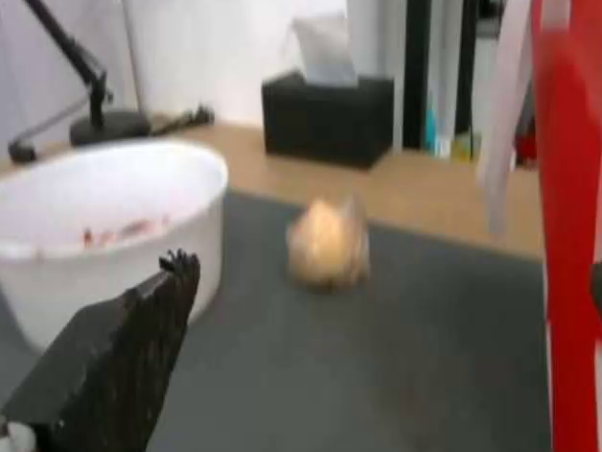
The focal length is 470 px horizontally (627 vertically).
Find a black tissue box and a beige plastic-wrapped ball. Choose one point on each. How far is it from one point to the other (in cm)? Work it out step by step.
Black tissue box: at (312, 121), depth ~ 78.0 cm
Beige plastic-wrapped ball: at (329, 241), depth ~ 47.1 cm
Difference across the image ~ 16.9 cm
Depth difference = 78.0 - 47.1 = 30.9 cm
Total distance = sqrt(difference across the image**2 + depth difference**2) = sqrt(16.9**2 + 30.9**2) = 35.2 cm
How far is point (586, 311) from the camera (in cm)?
21.5
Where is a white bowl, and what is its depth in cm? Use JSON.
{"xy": [28, 222], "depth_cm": 47.3}
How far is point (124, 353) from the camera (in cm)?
8.9
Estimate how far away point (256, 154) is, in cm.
84.0
